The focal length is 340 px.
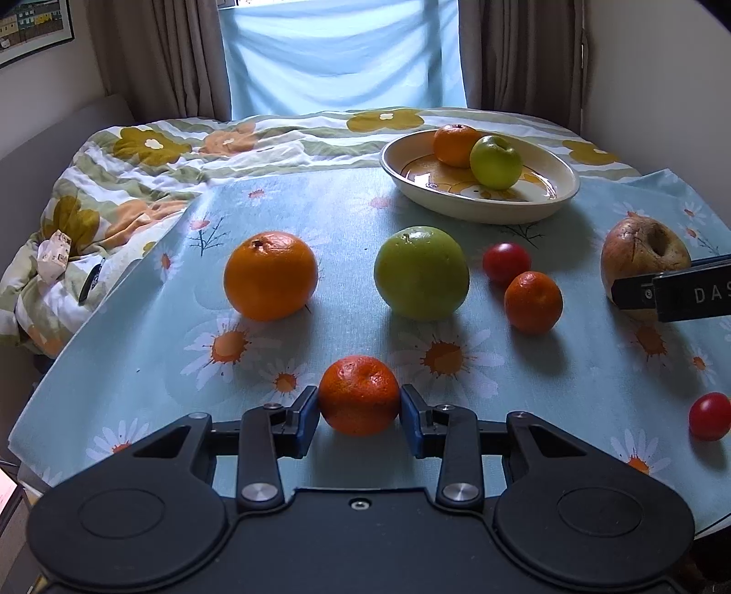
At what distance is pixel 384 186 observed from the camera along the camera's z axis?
33.1cm

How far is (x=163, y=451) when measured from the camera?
0.260 feet

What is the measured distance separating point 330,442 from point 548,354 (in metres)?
0.132

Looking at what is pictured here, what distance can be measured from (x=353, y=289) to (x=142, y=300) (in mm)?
167

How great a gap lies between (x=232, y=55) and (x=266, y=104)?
332 mm

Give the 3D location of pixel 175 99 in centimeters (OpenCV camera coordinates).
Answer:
(-85.8, -101.2, 117.6)

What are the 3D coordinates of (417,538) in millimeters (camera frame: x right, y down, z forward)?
(10, 38, 49)

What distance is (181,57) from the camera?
1.023m

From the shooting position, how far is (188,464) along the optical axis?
0.067m

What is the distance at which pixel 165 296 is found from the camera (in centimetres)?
24.6

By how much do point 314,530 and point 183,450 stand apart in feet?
0.139

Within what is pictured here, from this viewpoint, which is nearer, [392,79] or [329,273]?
[329,273]

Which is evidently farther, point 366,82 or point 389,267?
point 366,82

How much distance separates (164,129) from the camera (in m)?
1.088

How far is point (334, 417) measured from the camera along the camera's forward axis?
136 millimetres

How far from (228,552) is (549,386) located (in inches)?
6.83

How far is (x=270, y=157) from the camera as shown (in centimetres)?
90.9

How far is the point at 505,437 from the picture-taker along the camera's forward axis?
3.55 inches

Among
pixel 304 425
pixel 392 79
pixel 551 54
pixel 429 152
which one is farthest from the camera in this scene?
pixel 392 79

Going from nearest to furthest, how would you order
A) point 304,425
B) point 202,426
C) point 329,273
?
1. point 202,426
2. point 304,425
3. point 329,273

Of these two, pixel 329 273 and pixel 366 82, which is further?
pixel 366 82

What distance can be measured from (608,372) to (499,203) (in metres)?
0.141

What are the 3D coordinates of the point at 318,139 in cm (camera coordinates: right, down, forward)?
(-12.8, -54.8, 94.8)
